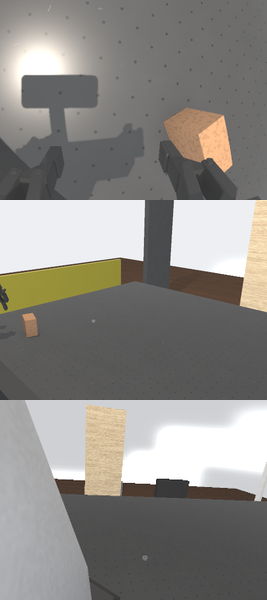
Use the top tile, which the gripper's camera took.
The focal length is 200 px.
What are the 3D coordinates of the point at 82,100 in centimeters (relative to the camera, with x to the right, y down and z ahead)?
(-5.2, 0.0, 20.1)

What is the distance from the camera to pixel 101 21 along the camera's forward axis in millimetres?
201

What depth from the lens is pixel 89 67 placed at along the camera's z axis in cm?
20.1

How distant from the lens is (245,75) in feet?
0.986

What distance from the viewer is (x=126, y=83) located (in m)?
0.218

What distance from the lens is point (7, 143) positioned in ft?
0.571

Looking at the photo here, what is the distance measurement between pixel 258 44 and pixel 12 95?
15.16 inches

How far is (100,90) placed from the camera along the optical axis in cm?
20.8

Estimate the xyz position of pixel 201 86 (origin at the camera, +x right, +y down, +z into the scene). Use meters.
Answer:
(0.091, -0.018, 0.261)

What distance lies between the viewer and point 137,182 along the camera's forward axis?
9.33 inches

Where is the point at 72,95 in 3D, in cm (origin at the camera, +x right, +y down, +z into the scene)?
(-6.1, -0.5, 19.7)

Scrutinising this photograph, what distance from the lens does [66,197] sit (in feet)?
0.668

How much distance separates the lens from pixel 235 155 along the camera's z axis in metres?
0.309
